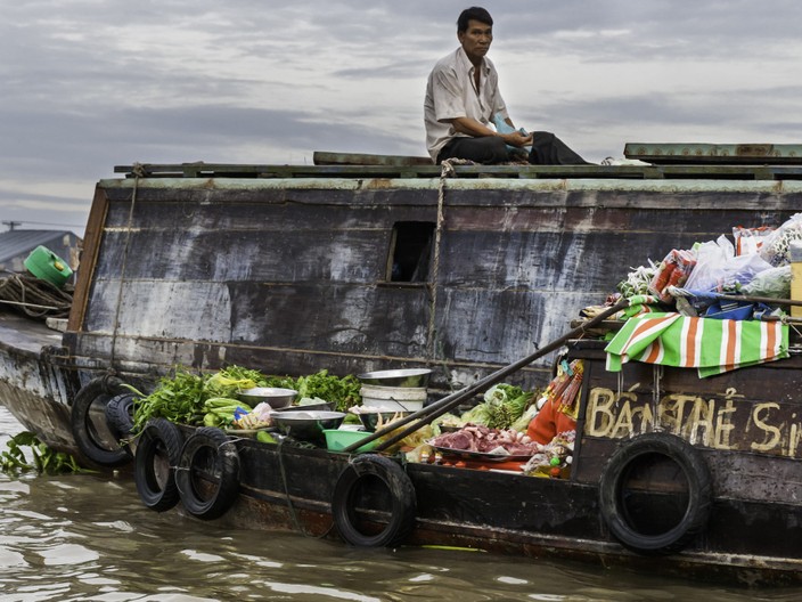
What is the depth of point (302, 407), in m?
8.086
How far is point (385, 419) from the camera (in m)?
7.570
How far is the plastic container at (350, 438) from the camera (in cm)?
735.2
